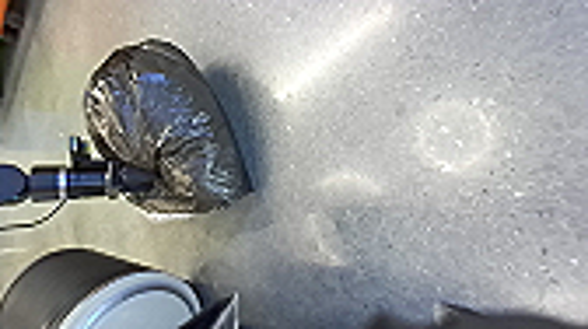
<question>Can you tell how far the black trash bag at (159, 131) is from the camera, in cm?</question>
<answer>50.7 cm.</answer>
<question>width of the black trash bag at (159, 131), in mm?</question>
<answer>211 mm.</answer>
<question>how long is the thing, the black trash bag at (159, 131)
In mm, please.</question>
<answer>300 mm.</answer>
